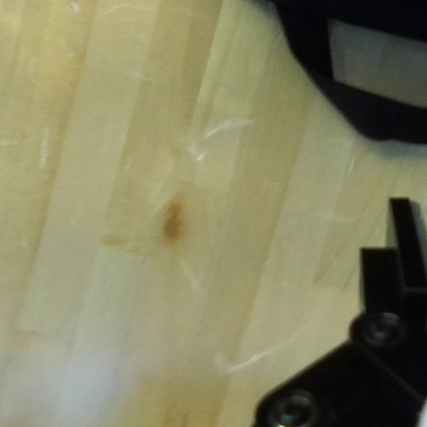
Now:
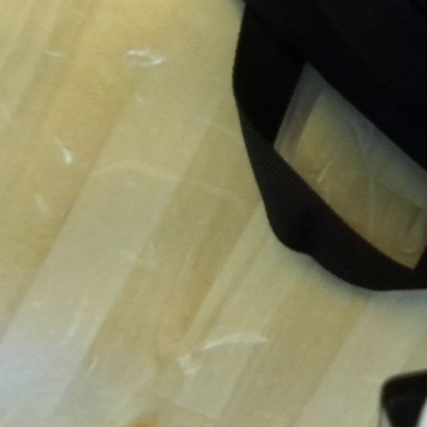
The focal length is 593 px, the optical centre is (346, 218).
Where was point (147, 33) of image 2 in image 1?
out of view
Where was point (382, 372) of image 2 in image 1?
[346, 135]
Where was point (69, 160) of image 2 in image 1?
[77, 10]
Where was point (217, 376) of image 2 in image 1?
[220, 157]
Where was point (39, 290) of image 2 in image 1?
[78, 113]
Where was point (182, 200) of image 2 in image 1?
[163, 24]
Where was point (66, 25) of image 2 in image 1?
out of view
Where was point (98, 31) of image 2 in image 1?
out of view
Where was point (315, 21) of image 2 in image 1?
out of view
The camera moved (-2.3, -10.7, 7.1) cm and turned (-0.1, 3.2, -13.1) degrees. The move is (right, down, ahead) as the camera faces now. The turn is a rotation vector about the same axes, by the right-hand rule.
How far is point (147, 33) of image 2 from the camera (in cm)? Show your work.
Same point in image 1: out of view, so can't triangulate
Depth by eye ≈ 19.7 cm
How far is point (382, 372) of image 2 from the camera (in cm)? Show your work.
Same point in image 1: (346, 135)
Lens distortion: small
Corrected for the turn = (346, 135) rotated by (0.1, -3.2, 13.1) degrees = (332, 132)
Shift in y = 132 - 372 = -240 px
Pixels from centre = 132 - 218 = -86 px
Depth = (focal length * move down - pixels from centre * move ahead) / shift = (593 * (-10.7) - (-86) * 7.1) / (-240) = (-6345.1 - (-610.6)) / (-240) = -5734.5 / (-240) = 23.9 cm
